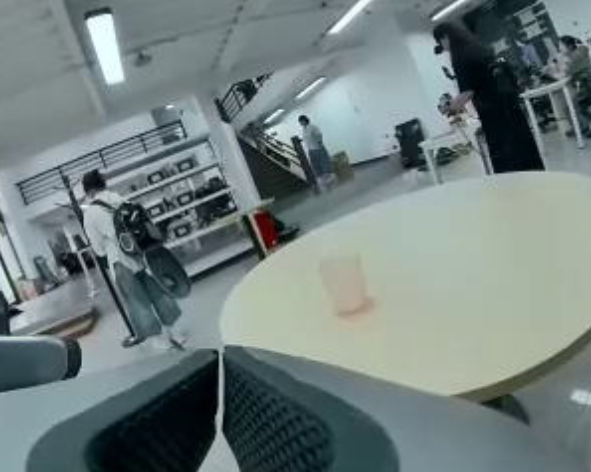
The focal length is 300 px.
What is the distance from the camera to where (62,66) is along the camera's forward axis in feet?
8.04

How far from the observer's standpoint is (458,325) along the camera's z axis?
0.43 m

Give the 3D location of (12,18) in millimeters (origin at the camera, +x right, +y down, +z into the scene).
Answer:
(-2282, -1819, 1409)

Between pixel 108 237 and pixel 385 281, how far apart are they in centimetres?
223.2

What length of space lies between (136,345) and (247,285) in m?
2.36

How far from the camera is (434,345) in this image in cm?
41.6

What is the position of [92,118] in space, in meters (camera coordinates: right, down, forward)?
(-3.194, -1.868, 3.858)

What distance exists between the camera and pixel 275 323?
2.104ft

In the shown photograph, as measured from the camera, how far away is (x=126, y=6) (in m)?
2.17

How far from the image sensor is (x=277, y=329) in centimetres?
61.6

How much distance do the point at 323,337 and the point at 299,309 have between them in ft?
0.47

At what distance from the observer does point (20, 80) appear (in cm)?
219.5

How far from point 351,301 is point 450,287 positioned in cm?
17.9

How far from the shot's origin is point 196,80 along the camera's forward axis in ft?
14.81

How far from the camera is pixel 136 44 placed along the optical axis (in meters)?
2.90

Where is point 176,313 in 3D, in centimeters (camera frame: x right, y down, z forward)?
(-100.5, 69.6, 245.2)
